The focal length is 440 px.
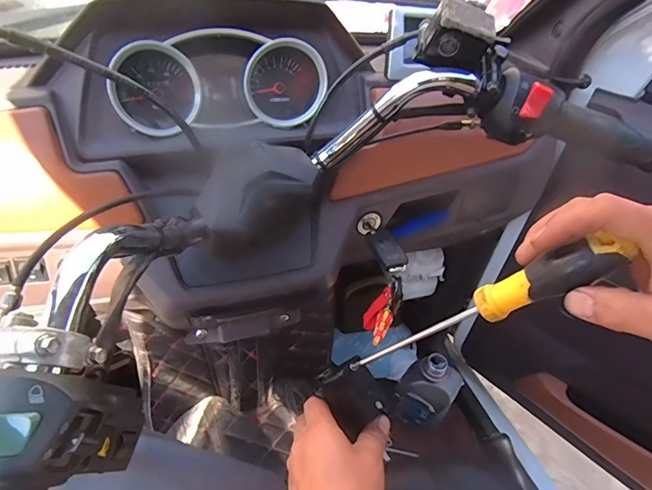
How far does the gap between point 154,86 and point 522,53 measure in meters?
0.519

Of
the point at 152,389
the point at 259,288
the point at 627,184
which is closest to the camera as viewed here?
the point at 259,288

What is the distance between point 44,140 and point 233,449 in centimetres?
53.3

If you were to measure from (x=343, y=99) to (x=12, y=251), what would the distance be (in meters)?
0.392

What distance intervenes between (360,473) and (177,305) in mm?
254

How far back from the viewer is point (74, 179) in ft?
1.397

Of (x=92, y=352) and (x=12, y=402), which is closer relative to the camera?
(x=12, y=402)

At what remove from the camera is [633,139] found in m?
0.441

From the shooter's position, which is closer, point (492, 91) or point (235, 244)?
point (492, 91)

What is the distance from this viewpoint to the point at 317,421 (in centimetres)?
40.4

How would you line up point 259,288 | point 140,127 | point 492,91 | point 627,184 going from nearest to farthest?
point 492,91
point 140,127
point 259,288
point 627,184

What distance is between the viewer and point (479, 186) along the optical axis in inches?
23.86

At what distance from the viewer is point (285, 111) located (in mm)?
534

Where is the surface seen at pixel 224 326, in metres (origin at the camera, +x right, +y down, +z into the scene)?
(-0.148, 0.118, 0.642)

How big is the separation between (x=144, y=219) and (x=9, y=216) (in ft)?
0.407

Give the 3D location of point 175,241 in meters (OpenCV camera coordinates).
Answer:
(-0.133, -0.003, 0.387)

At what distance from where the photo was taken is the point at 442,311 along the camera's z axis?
1.031 metres

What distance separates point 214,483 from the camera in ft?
1.287

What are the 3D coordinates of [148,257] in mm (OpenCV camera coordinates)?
(-140, 10, 344)

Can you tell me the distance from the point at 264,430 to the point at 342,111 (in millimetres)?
524

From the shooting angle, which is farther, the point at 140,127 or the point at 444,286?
the point at 444,286

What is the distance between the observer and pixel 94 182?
43.4 centimetres

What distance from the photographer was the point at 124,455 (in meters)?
0.261
